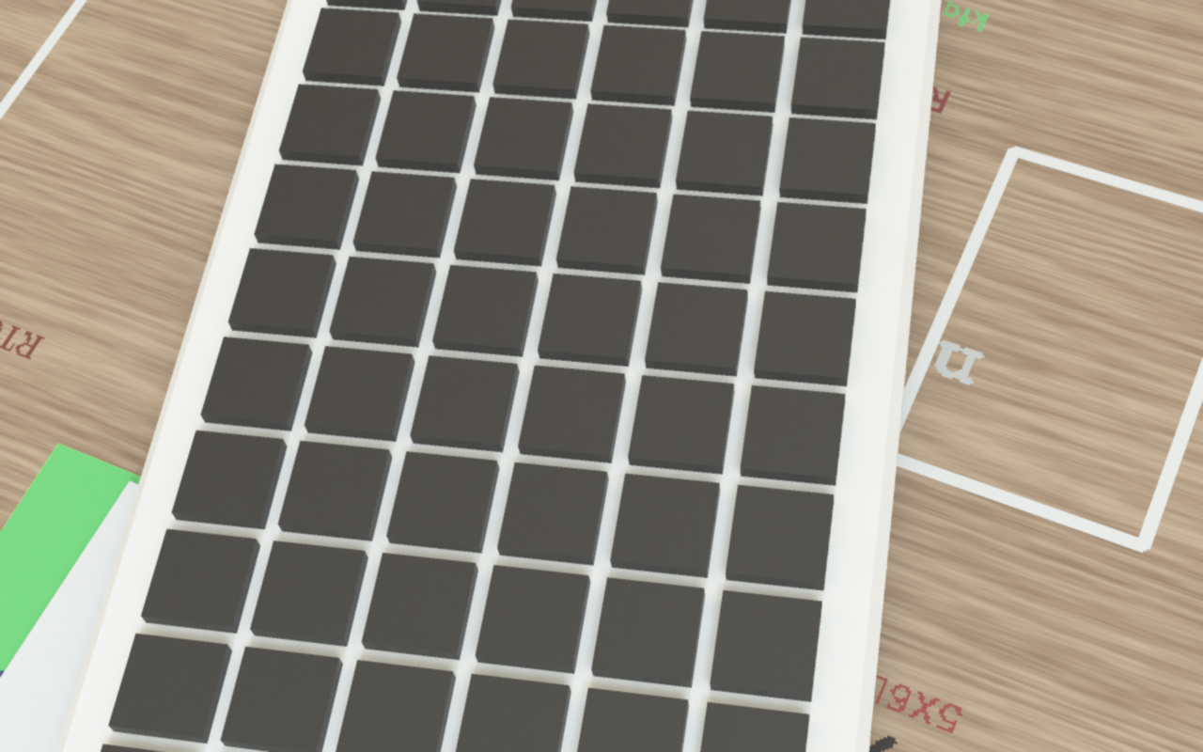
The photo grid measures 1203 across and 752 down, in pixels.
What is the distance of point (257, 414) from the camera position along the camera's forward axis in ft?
1.079

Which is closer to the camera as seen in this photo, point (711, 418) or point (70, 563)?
point (711, 418)

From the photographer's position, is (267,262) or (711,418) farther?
(267,262)

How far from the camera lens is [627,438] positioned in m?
0.323

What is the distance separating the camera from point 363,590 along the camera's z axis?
0.314 metres

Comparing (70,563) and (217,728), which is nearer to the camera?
(217,728)

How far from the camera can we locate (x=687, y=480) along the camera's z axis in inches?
12.37

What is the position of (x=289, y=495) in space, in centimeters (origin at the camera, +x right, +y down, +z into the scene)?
(-5.3, 2.0, 32.0)

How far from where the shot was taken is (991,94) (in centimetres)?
37.1

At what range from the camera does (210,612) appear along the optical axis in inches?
12.25

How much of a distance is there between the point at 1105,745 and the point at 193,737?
0.147m

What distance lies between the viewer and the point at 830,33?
360mm

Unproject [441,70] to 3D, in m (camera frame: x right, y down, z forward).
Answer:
(-0.031, -0.059, 0.362)

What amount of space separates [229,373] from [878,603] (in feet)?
0.394

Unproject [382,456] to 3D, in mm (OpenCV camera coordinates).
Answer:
(-37, 14, 322)

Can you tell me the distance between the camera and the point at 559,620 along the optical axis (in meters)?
0.304

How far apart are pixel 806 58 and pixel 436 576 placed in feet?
0.401

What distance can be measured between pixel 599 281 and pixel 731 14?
0.211 feet

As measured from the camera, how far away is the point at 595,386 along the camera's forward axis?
1.066ft

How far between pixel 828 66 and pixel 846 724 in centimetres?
12.7

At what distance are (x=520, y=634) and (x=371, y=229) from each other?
0.280 ft
